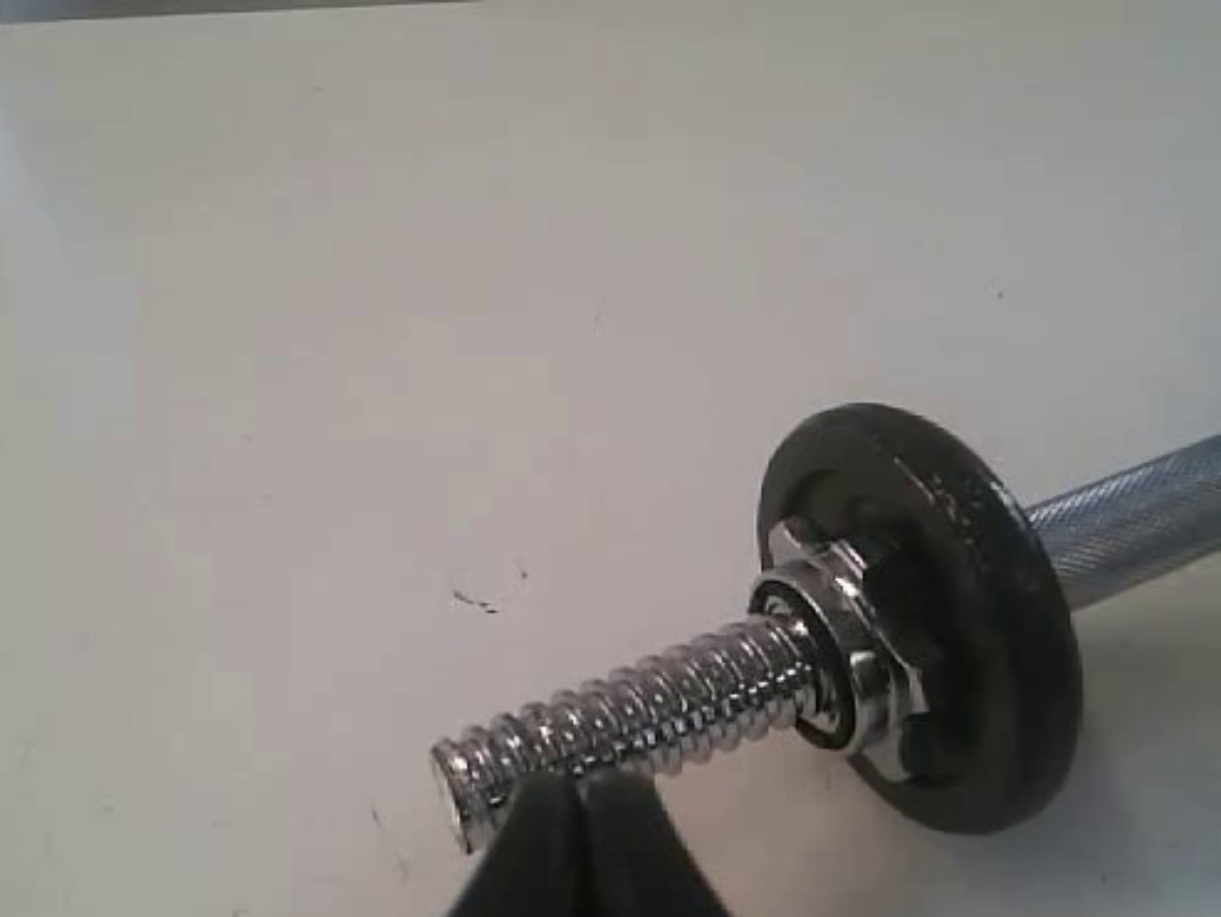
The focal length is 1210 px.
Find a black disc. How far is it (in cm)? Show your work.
Location: (868, 470)
Opposite edges: (836, 409), (1021, 819)
Span in the image = √((1021 − 836)² + (819 − 409)²) = 450 px
Physical span ≈ 7.8 cm
Distance = focal length × physical span ÷ span in the image = 1210 × 7.8 ÷ 450 = 21.0 cm
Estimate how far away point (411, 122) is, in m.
0.54
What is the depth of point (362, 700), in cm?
27.5
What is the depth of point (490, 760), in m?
0.19
